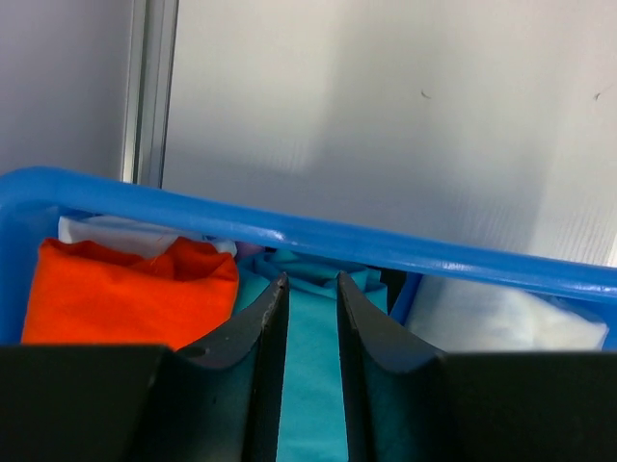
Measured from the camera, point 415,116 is 29.2 cm away.
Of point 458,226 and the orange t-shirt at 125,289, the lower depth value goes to the orange t-shirt at 125,289.
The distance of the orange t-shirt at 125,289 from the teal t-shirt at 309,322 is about 10.7 cm.
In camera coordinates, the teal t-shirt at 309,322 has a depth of 23.5 cm.
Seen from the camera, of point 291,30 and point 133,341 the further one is point 291,30.
